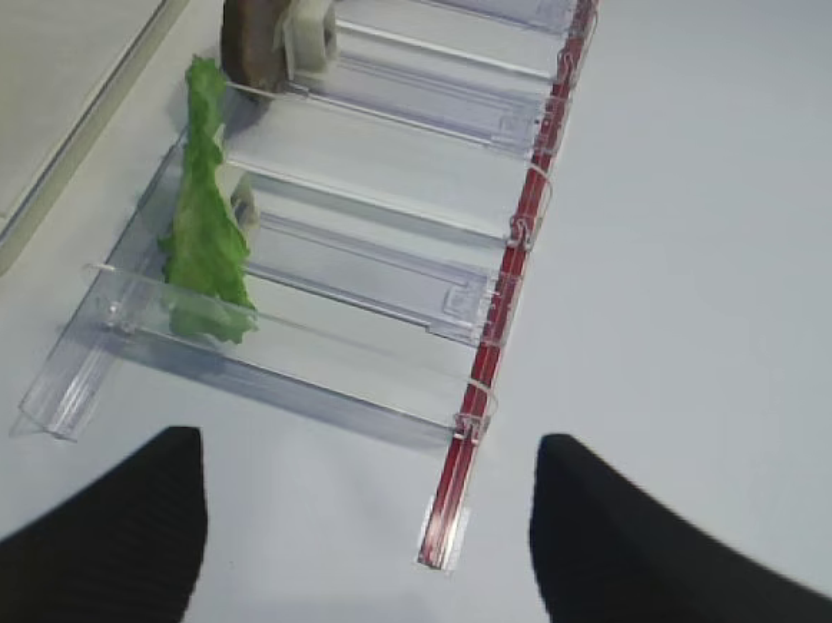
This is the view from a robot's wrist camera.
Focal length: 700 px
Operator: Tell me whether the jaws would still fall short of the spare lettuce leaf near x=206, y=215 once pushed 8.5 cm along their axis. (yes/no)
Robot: yes
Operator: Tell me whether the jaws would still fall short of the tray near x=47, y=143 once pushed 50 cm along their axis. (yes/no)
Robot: no
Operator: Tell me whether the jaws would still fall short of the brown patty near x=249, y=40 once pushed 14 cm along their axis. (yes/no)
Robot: yes
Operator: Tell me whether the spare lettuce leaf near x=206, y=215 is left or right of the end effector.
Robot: left
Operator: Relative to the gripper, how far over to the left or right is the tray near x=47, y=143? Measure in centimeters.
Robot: 17.0 left
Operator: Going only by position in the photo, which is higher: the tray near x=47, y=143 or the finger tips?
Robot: the tray near x=47, y=143
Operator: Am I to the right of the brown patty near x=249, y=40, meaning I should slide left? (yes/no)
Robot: yes
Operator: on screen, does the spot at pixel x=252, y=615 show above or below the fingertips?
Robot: below
